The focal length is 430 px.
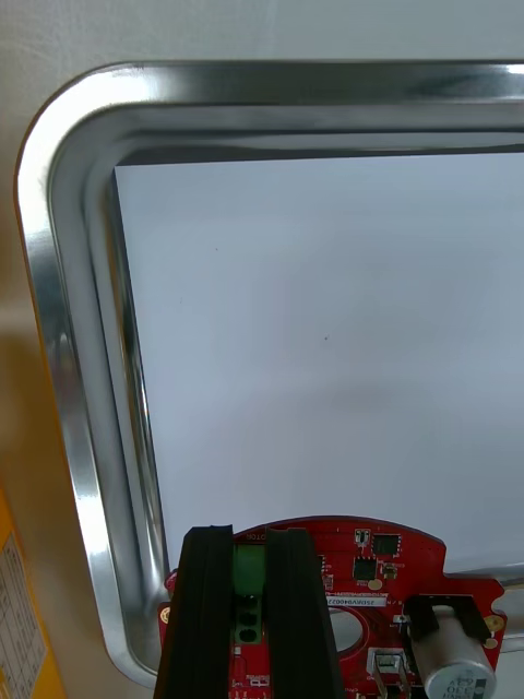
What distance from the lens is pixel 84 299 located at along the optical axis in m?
0.14

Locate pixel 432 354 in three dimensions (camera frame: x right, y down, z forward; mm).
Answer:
(80, 7, 188)

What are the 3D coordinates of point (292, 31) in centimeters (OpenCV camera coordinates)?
(1.4, -10.6, 14.5)

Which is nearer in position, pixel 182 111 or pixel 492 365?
pixel 182 111

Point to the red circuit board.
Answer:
[359,590]

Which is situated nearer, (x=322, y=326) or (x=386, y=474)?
(x=322, y=326)

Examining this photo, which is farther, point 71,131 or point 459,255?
point 459,255

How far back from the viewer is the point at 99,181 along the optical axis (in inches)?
5.76

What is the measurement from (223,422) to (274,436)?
0.080 ft

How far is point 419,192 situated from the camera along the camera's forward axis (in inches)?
6.50

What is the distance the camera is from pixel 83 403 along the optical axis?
5.93 inches

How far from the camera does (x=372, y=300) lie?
0.582 ft

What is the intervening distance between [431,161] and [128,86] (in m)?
0.11

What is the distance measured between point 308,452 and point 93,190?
140mm

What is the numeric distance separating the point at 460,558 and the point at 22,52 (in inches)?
11.75

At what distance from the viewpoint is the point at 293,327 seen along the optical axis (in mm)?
177

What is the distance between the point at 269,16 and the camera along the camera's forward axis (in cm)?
14.3

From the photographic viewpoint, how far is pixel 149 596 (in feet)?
0.66
